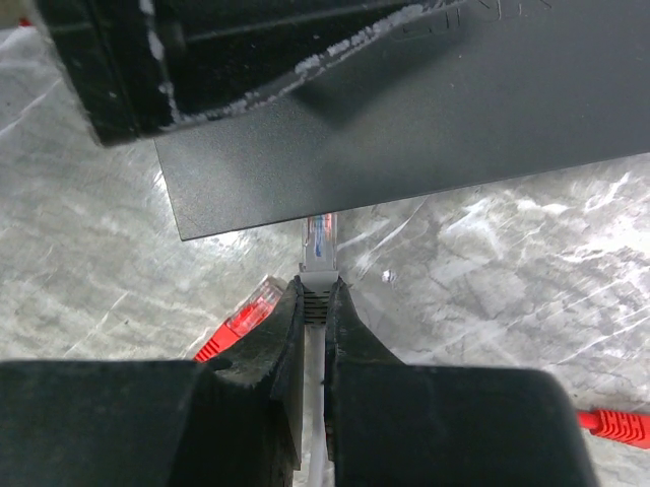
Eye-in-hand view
Which one's nearer, the point at (207, 170) or the point at (409, 346)?
[A] the point at (207, 170)
[B] the point at (409, 346)
[A]
What's the camera depth reading for the point at (367, 268)?
[A] 2.8 inches
[B] 5.9 inches
[B]
Next, the distance between the point at (258, 130) and the point at (207, 170).
[A] 0.8 inches
[B] 1.6 inches
[C] 3.4 inches
[D] 7.2 inches
[A]
Roughly how far is the point at (628, 440) from the point at (504, 337) in the actual scene?
[A] 1.7 inches
[B] 2.5 inches
[B]
Report the point-to-point distance between the point at (409, 346) and the point at (51, 292).
[A] 5.5 inches
[B] 11.3 inches
[A]
which of the point at (51, 292) and the point at (258, 130) does the camera see from farther away
[A] the point at (51, 292)
[B] the point at (258, 130)
[A]
What's the camera's distance to the point at (628, 440)?
[A] 3.5 inches
[B] 6.0 inches
[C] 10.3 inches
[B]
The point at (504, 337): more than 3 inches from the lens or not?
[A] Yes
[B] No
[A]
